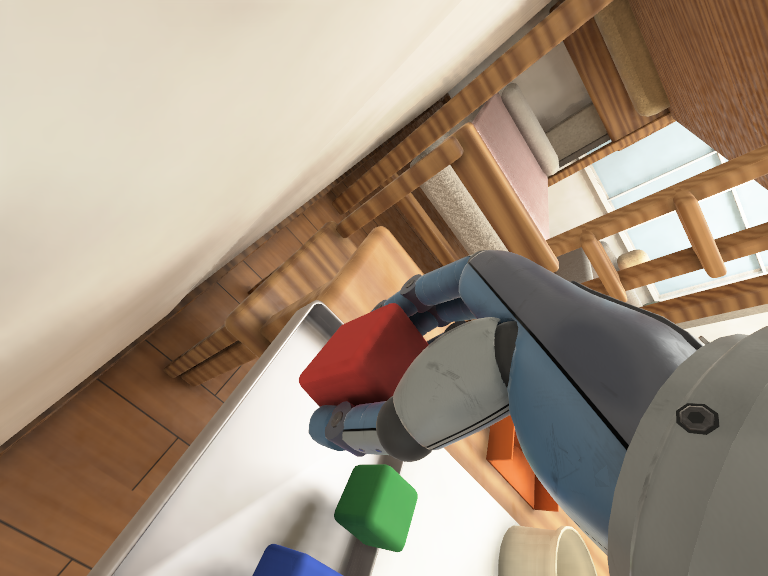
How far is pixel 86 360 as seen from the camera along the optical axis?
1.503 ft

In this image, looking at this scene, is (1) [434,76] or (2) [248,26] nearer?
(2) [248,26]

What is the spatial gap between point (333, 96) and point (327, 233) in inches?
22.26

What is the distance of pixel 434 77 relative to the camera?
0.870 metres

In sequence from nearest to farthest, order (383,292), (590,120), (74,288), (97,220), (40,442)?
(97,220) → (74,288) → (383,292) → (40,442) → (590,120)

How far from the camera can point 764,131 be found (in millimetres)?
1260

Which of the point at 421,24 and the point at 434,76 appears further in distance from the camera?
the point at 434,76

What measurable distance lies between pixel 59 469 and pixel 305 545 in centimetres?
80.9

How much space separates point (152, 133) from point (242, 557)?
21.9cm

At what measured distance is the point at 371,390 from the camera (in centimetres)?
11.4

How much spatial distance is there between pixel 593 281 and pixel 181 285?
5.195 ft

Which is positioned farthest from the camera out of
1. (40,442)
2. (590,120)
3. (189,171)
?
(590,120)

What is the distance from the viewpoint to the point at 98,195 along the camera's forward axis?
0.385 feet

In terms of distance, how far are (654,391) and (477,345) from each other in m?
0.034

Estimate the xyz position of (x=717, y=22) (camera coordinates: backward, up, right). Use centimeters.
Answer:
(-120.9, 99.4, 124.9)

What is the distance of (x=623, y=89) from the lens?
2.594 meters

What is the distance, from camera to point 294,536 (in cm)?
20.6

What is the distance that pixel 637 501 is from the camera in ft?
0.141

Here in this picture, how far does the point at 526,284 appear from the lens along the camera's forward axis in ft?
0.280

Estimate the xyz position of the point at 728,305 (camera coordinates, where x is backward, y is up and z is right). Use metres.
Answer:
(-1.198, -0.065, 1.279)

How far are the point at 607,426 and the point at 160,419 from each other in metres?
1.027

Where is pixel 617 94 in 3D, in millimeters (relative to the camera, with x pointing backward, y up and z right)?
(-2625, 1573, 1899)
